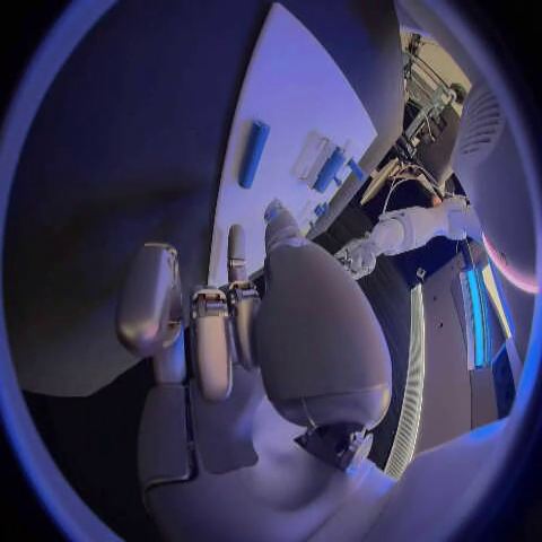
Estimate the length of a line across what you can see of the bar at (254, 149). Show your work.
Real size ~ 4.8 cm
Edge pixels: (243, 188), (262, 122)
Apparent size = sqrt((262 - 243)**2 + (188 - 122)**2) = 69 px
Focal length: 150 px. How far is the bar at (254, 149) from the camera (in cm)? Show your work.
Depth = focal length * real size / apparent size = 150 * 4.8 / 69 = 10.4 cm
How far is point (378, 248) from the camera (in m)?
0.380
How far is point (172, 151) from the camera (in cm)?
7.9
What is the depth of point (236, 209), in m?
0.171
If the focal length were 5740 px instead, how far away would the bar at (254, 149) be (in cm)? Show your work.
Depth = focal length * real size / apparent size = 5740 * 4.8 / 69 = 399.3 cm
